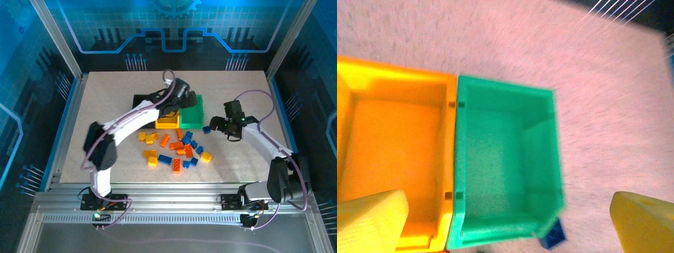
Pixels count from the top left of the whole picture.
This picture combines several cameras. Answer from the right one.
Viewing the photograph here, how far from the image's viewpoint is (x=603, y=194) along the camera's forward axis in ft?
1.125

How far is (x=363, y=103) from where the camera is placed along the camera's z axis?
0.801 feet

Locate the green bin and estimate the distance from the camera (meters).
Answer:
(505,93), 0.248 meters

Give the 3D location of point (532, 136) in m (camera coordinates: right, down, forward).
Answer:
(0.037, 0.014, 0.279)

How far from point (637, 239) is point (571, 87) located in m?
0.331

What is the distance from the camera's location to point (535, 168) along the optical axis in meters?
0.270

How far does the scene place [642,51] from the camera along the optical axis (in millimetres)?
494

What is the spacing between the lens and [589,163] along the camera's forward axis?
0.349m

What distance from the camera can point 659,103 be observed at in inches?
18.24

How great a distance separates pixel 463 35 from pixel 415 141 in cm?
18.2

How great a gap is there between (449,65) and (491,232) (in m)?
0.231

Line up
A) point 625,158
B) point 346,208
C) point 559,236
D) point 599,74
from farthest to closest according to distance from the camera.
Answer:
point 599,74 > point 625,158 > point 559,236 > point 346,208

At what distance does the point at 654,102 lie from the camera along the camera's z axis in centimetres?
45.8

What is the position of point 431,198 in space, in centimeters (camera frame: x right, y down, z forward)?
(-8.8, 8.7, 24.5)

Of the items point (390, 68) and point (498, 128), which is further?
point (498, 128)

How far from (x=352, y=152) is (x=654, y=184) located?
0.496m

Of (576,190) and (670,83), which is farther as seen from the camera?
(670,83)

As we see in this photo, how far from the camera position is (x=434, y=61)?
0.967 ft
